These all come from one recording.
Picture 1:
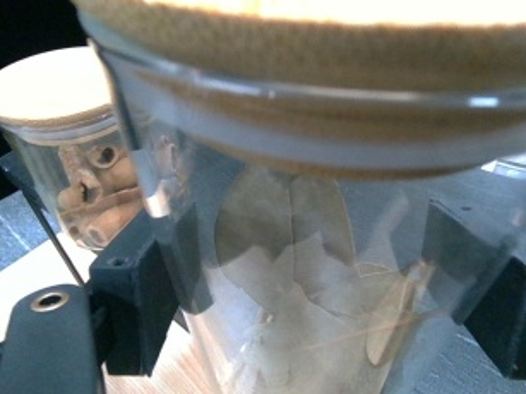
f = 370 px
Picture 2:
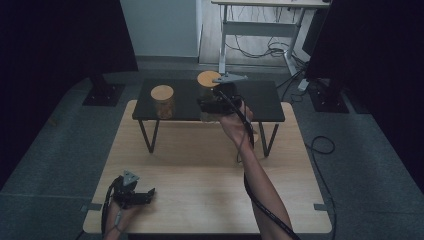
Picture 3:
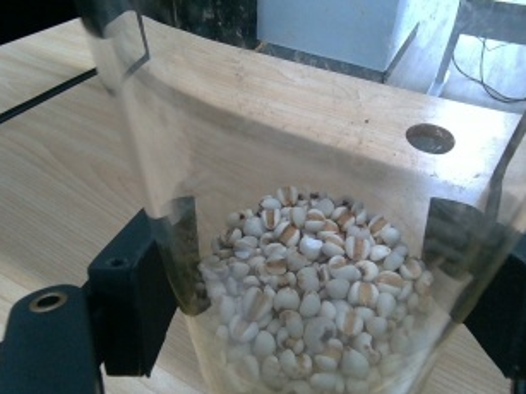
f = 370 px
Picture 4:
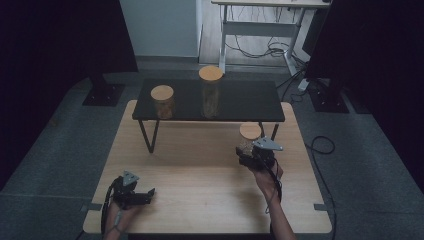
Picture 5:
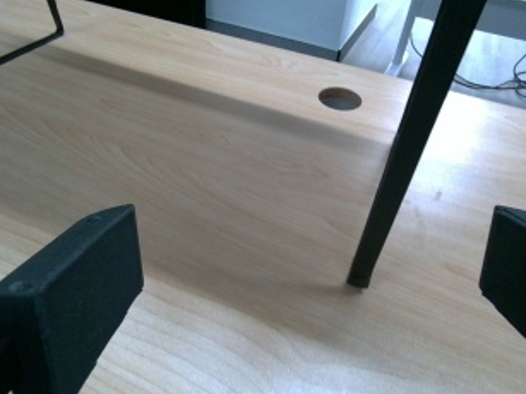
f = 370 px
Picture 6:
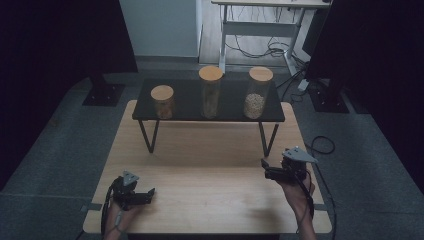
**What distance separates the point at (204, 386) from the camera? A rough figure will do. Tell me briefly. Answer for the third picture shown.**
Close to 19 cm.

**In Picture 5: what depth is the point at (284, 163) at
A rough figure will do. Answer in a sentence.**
Its depth is about 34 cm.

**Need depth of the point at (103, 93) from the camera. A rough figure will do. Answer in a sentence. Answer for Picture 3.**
It's about 41 cm away.

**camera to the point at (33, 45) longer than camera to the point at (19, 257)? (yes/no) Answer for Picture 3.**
Yes

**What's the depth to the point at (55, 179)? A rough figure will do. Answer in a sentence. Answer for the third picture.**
The depth is 31 cm.

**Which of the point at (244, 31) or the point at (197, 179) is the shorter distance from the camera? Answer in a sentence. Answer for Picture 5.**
The point at (197, 179) is closest.

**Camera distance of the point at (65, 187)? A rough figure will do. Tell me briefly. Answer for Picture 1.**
18 cm from the camera.

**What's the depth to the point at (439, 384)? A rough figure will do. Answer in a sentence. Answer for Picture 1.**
I'd say 15 cm.

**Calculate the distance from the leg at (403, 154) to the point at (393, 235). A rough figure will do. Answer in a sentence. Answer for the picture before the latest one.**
I get 13 cm.

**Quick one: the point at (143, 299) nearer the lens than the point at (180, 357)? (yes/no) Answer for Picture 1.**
Yes

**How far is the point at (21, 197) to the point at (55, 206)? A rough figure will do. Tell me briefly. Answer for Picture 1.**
About 152 cm.

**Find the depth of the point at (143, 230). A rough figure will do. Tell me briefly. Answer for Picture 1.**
9 cm or so.

